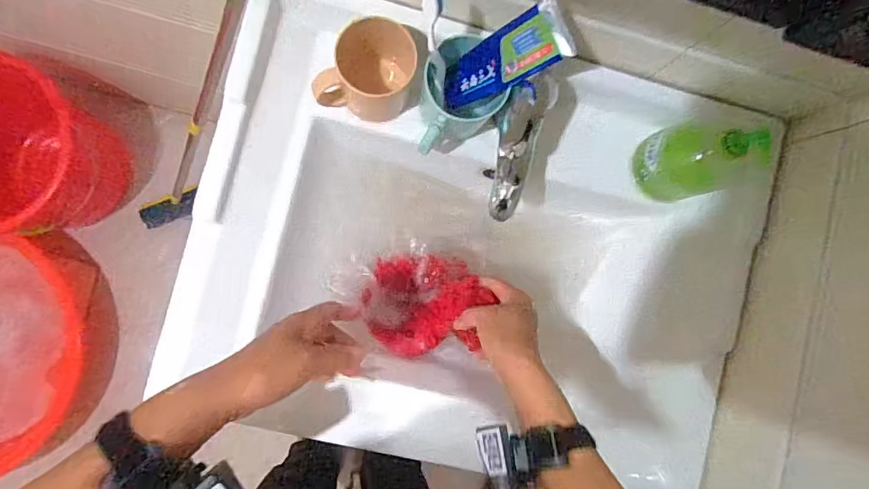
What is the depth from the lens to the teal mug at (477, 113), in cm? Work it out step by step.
Edge pixels: (452, 35), (451, 149)
True size across the line of sight ≈ 12.2 cm
Apparent size = √((452 - 451)² + (149 - 35)²) = 114 px
Focal length ≈ 500 px
Depth = focal length · true size / apparent size = 500 · 12.2 / 114 = 53.5 cm
